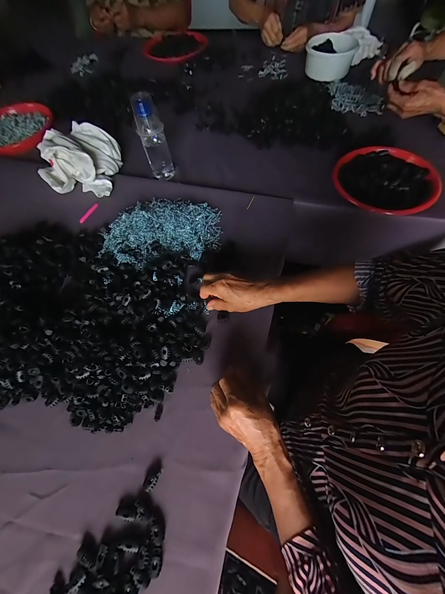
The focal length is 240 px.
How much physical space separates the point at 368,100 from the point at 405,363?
0.92 meters

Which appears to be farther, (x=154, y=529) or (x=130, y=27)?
(x=130, y=27)

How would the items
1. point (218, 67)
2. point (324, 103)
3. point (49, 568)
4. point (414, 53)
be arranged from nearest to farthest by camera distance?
point (49, 568), point (414, 53), point (324, 103), point (218, 67)

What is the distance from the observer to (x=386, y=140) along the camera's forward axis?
69.7 cm

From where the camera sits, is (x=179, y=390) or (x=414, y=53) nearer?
(x=179, y=390)

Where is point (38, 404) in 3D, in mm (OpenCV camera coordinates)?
(-305, 178, 401)

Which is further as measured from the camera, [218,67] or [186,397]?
[218,67]

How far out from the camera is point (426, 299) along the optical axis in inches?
11.49

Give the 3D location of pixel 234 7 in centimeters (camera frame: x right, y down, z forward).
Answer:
(5.2, -123.2, 103.0)

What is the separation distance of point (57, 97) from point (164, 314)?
1.06 m

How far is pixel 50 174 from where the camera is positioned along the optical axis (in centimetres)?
63.7

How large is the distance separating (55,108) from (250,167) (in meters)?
0.78

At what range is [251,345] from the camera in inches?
17.24

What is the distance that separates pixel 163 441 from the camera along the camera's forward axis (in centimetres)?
36.9

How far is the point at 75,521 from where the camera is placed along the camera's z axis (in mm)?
337

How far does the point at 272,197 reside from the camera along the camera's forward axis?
1.959 ft

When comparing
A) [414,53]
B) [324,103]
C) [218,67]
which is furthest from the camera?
[218,67]

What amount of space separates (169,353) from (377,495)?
309 mm

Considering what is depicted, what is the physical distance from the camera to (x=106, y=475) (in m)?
0.35

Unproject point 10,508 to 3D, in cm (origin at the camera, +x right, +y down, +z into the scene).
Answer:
(-30.3, 30.2, 34.6)

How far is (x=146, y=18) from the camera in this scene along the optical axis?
1.03 metres

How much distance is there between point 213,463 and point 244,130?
85.0cm

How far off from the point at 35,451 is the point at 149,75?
118.5cm
